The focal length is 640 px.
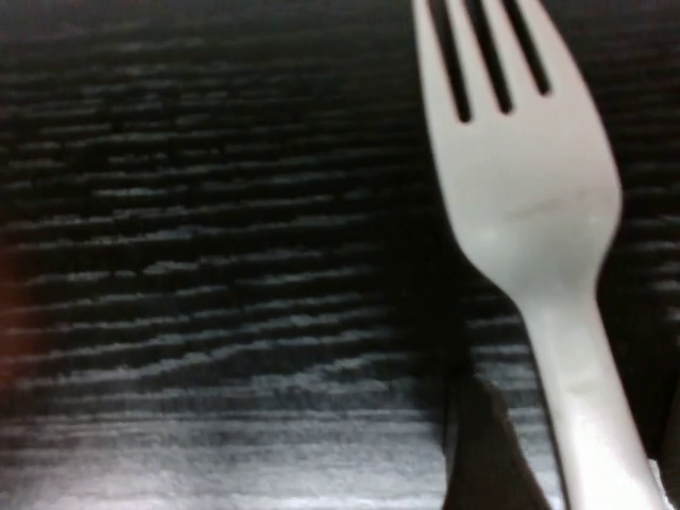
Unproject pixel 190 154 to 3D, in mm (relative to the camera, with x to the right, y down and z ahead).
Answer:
(-30, -22, 131)

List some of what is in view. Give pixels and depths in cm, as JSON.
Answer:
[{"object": "whitish-grey fork", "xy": [530, 202], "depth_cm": 11.8}]

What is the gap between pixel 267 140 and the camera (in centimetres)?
13.0

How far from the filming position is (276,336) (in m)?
0.14

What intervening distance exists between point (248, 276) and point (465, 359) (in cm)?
5.0

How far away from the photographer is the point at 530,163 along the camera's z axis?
11.8cm

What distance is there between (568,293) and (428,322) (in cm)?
2.9

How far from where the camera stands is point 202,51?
0.418 ft

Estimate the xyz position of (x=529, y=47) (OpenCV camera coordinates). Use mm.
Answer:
(36, -41, 121)

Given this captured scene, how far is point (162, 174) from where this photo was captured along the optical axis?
13.2 centimetres

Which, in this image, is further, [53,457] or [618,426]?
[53,457]

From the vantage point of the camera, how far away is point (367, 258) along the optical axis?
13.4 centimetres

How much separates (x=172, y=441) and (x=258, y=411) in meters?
0.02

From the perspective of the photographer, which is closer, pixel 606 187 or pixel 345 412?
pixel 606 187

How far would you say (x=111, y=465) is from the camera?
14.5 cm

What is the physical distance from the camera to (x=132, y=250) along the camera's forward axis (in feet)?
0.45

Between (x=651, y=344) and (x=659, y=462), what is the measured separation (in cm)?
2.8
